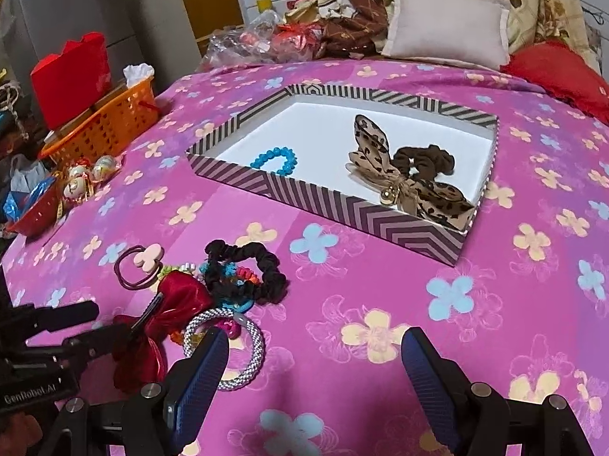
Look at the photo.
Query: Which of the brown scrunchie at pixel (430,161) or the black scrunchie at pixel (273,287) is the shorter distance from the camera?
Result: The black scrunchie.
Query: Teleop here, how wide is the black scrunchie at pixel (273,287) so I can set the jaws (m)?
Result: 0.058m.
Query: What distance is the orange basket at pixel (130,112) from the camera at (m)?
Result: 0.497m.
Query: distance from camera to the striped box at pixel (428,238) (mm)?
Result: 189mm.
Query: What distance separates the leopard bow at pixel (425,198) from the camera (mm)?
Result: 217mm.
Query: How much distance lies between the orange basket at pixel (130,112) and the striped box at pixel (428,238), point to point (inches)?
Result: 26.0in.
